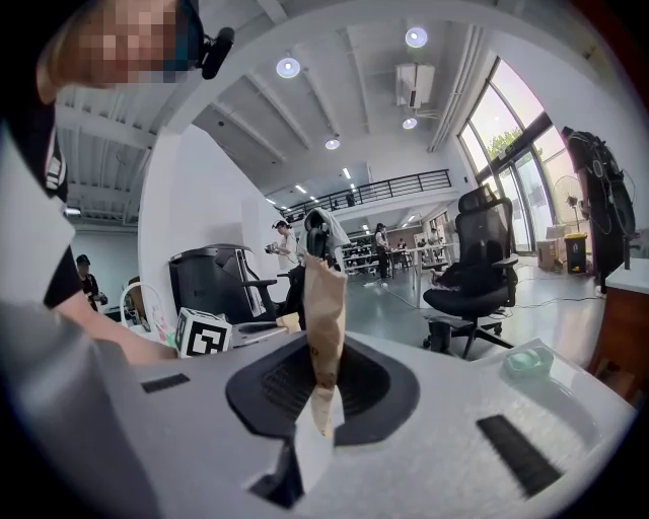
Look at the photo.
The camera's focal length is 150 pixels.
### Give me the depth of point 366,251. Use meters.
5.78 m

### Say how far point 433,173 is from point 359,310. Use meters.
5.70 m

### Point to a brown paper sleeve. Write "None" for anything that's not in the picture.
326,299

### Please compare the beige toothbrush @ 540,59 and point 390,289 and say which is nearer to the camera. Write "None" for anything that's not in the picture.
None

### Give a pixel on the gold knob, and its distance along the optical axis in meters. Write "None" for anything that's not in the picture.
None

